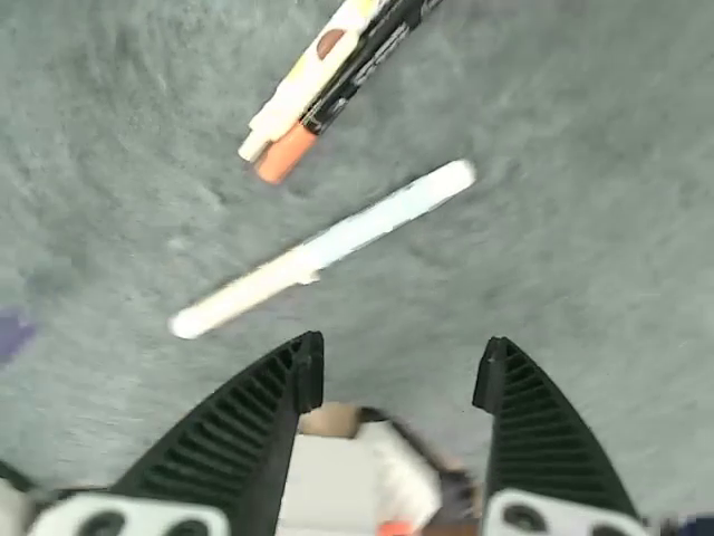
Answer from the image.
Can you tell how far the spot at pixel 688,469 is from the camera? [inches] About 10.0 in.
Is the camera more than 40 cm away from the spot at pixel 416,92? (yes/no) No.
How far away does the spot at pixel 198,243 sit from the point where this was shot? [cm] About 20.8 cm.
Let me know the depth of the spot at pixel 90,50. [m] About 0.178 m.
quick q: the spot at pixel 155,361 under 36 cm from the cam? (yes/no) Yes.
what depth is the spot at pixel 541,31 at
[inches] About 6.8 in.
